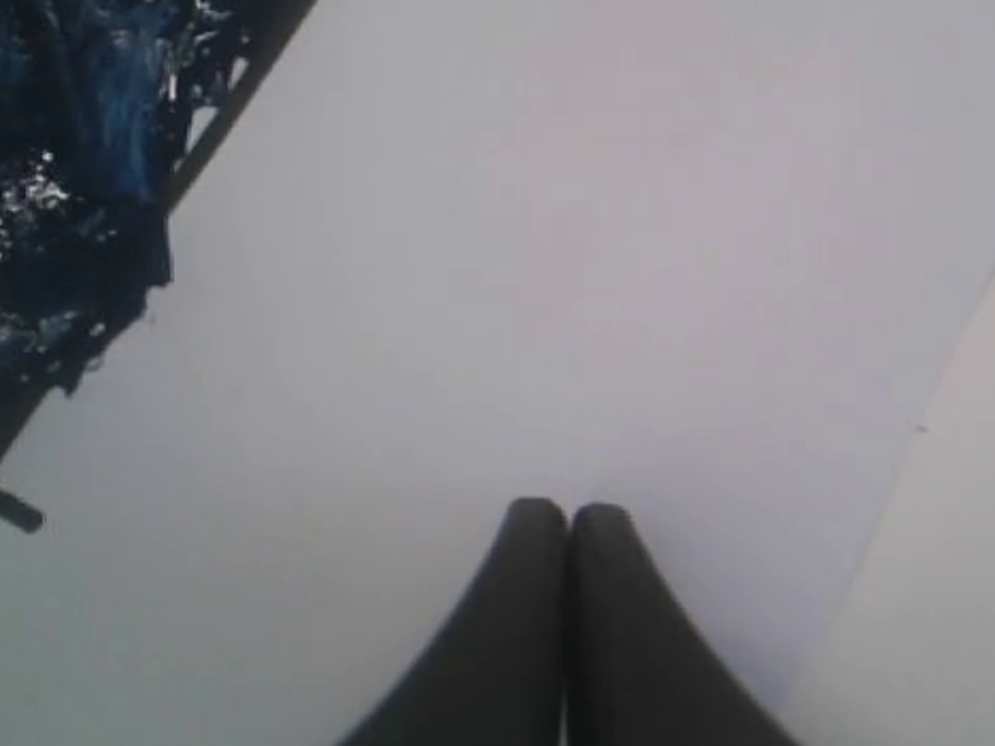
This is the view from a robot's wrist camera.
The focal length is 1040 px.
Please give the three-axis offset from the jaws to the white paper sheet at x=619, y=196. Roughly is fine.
Looks like 1 centimetre to the right, 4 centimetres up and 4 centimetres forward.
